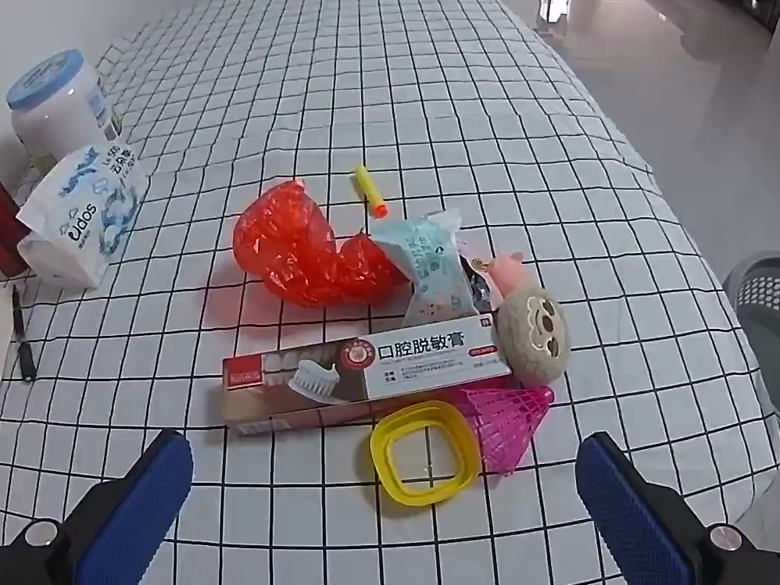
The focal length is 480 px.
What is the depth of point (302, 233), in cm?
38.3
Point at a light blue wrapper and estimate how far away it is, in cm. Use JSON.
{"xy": [428, 258], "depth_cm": 35.5}
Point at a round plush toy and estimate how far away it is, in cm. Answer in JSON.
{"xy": [534, 337], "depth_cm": 33.2}
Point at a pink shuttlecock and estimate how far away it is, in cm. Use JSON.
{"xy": [506, 415], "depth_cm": 31.6}
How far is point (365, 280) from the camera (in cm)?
38.0
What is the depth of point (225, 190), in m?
0.516
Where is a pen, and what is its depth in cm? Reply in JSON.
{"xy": [26, 359], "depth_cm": 39.3}
